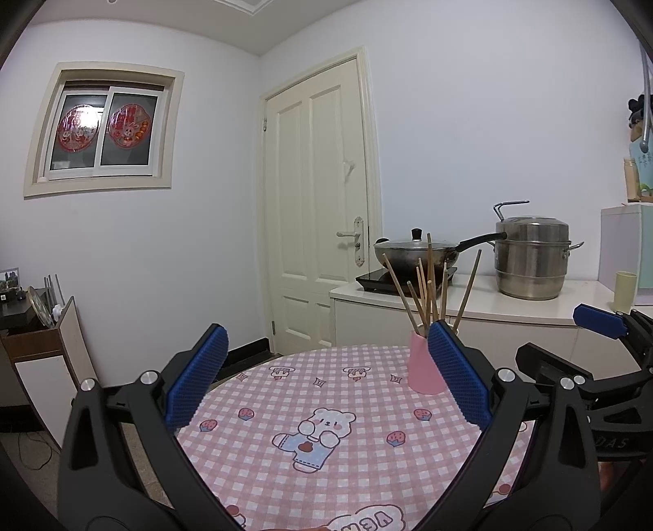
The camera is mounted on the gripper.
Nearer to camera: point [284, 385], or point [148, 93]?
point [284, 385]
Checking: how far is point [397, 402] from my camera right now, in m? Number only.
0.350
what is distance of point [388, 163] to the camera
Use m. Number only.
1.167
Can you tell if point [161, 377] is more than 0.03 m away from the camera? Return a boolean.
True
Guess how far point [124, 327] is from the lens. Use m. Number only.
1.078
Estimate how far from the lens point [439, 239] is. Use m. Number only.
1.058
